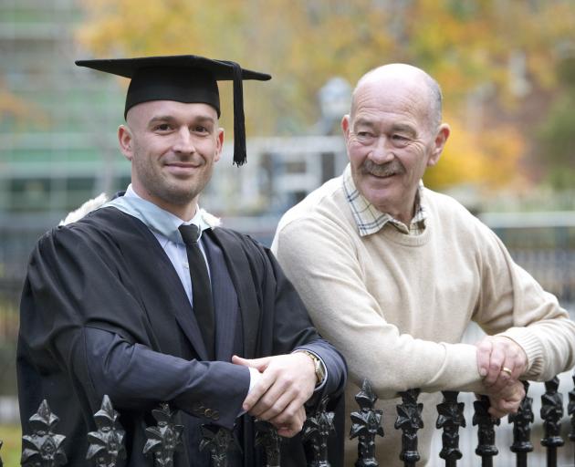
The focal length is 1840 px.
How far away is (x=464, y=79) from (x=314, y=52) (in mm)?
2860

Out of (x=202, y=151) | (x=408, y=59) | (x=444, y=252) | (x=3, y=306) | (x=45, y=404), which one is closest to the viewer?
(x=45, y=404)

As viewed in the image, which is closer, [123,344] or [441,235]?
[123,344]

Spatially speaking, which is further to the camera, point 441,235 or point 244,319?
point 441,235

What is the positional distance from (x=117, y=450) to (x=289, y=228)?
6.33 feet

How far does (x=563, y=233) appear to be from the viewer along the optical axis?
34.5 m

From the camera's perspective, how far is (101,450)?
4.85 metres

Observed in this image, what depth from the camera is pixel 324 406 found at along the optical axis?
18.7 ft

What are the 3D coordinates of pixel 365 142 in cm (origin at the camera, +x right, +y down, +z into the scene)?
(28, -33, 670)

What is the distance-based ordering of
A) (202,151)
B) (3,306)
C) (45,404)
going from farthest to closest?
1. (3,306)
2. (202,151)
3. (45,404)

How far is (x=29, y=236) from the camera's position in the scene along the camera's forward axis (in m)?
36.6

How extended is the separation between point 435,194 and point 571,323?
75 cm

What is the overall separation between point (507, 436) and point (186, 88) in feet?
43.5

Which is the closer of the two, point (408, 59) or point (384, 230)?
point (384, 230)

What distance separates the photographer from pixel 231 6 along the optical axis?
116ft

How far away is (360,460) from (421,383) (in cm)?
54

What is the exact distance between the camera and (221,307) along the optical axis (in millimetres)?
5902

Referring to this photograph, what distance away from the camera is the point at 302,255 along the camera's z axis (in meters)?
6.55

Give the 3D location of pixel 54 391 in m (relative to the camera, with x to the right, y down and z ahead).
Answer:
(-0.72, 0.49, 5.70)

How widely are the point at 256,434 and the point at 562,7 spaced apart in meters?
30.7

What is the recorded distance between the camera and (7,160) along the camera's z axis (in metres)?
59.4

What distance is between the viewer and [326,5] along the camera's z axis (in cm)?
3437

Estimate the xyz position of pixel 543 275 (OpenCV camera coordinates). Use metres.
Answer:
(3.22, 0.52, 23.24)
